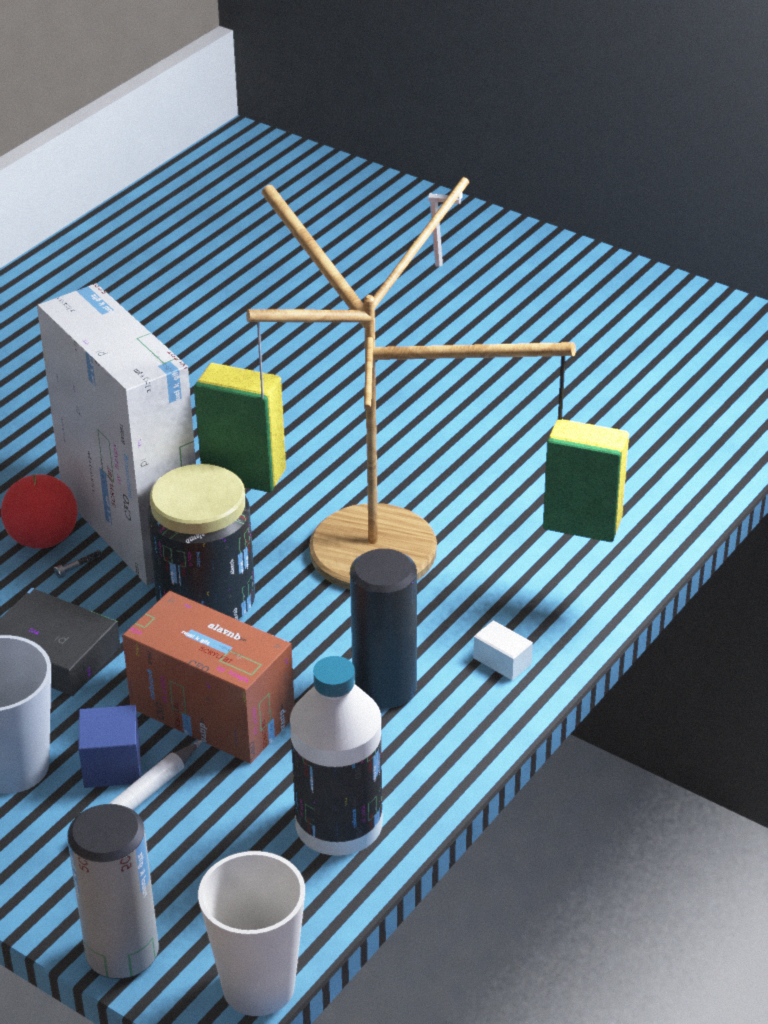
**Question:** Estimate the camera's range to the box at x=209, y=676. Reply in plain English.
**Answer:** I'd say 1.64 m.

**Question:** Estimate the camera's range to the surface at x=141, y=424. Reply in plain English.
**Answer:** I'd say 1.74 m.

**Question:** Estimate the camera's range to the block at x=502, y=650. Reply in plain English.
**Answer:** I'd say 1.74 m.

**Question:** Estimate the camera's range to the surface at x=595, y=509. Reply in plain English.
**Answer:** I'd say 1.72 m.

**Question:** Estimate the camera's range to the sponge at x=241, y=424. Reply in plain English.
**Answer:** I'd say 1.76 m.

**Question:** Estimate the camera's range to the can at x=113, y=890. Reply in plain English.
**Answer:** I'd say 1.45 m.

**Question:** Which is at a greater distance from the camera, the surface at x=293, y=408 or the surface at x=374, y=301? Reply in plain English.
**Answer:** I'd go with the surface at x=293, y=408.

